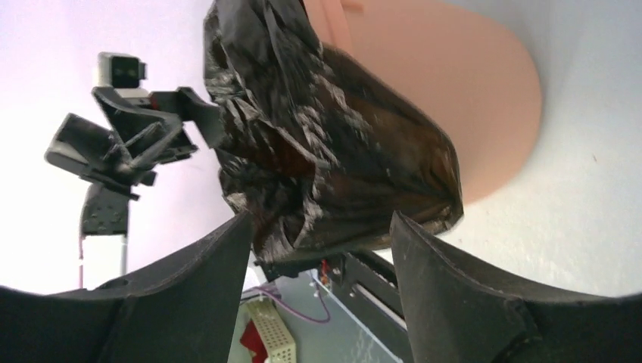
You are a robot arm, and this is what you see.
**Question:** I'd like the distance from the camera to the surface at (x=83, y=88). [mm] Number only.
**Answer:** 703

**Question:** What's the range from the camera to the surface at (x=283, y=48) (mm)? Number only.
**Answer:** 164

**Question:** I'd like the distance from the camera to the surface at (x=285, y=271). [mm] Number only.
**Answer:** 666

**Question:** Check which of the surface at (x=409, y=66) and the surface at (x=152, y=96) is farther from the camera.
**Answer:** surface at (x=152, y=96)

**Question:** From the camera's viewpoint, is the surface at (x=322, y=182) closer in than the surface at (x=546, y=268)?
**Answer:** Yes

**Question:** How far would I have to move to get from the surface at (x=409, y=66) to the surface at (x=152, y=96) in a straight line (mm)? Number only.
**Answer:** 367

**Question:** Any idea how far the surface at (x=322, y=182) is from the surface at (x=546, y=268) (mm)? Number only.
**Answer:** 268

